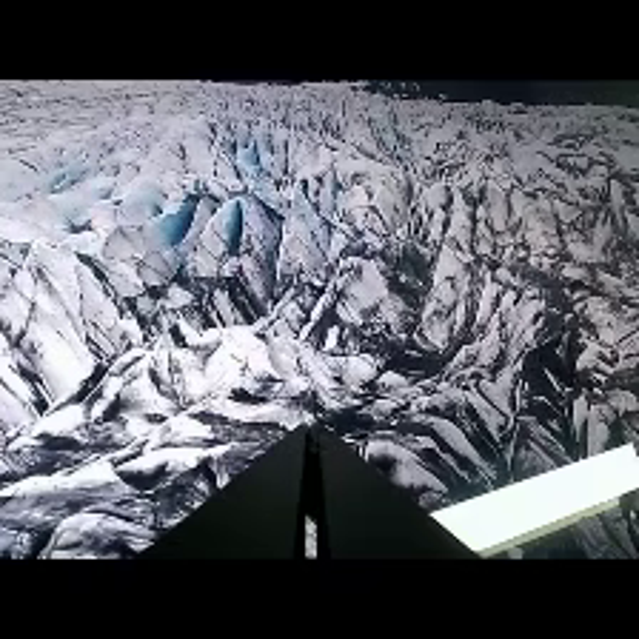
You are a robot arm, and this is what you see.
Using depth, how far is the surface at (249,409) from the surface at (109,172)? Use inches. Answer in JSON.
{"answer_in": 8.9}
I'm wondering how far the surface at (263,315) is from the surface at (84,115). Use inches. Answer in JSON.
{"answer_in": 8.8}
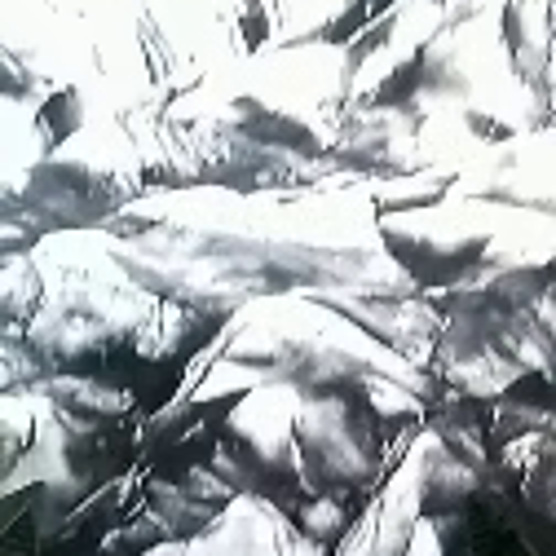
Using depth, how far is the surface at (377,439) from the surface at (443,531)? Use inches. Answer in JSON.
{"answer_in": 1.5}
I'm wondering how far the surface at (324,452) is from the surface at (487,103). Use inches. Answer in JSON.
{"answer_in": 4.9}
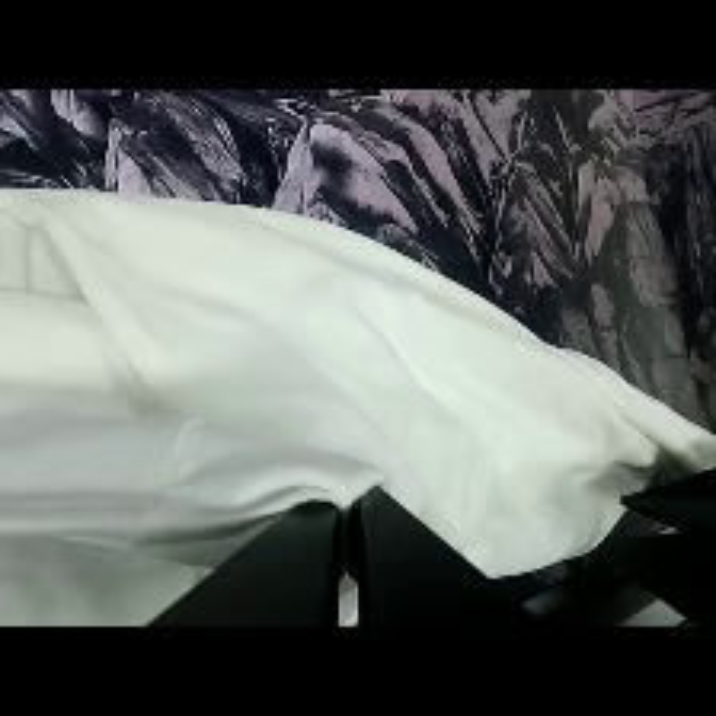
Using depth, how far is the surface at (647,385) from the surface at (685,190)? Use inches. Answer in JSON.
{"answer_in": 7.1}
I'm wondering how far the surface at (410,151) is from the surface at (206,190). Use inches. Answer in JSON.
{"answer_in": 5.6}
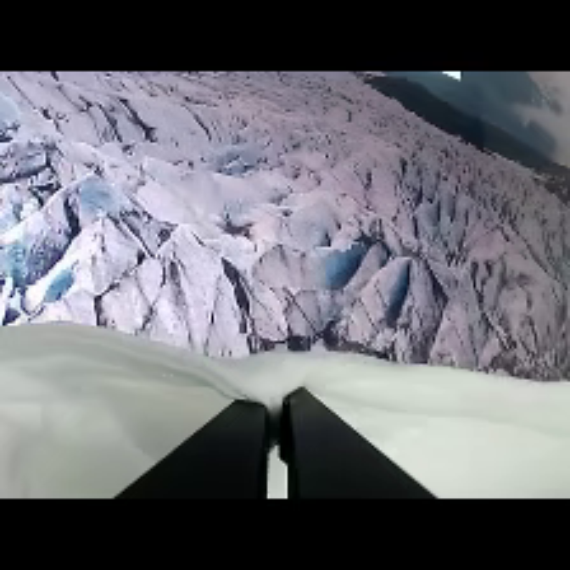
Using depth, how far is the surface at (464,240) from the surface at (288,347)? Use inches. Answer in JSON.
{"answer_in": 7.4}
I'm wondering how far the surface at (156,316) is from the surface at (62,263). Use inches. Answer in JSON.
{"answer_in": 2.1}
